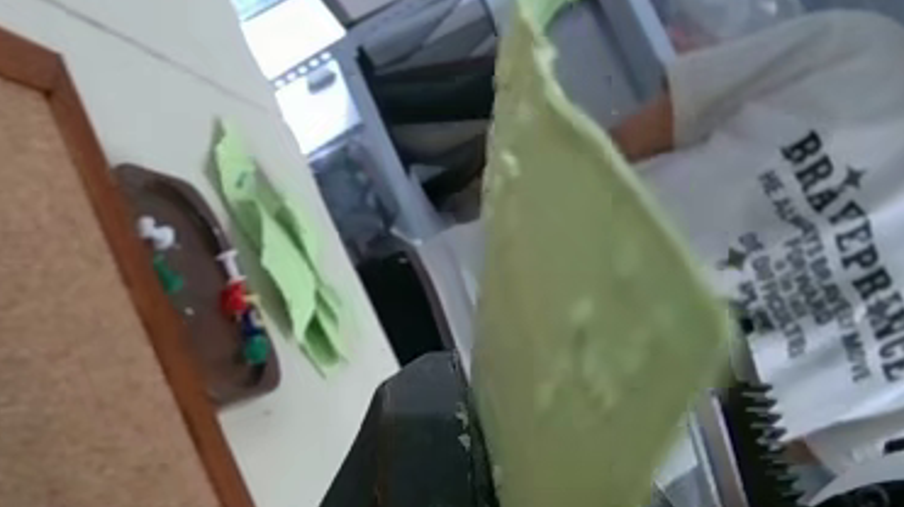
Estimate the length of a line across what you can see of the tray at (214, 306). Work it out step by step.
Physical size ≈ 8.9 cm
Endpoints: (154, 170), (254, 395)
Apparent size = √((254 − 154)² + (395 − 170)²) = 246 px
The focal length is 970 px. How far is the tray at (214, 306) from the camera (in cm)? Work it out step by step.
Distance from the camera = focal length × physical size / apparent size = 970 × 8.9 / 246 = 35.1 cm
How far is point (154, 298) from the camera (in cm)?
29.2
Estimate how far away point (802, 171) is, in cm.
98.8
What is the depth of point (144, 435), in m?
0.26
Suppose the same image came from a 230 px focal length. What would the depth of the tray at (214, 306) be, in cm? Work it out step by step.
Distance from the camera = focal length × physical size / apparent size = 230 × 8.9 / 246 = 8.3 cm
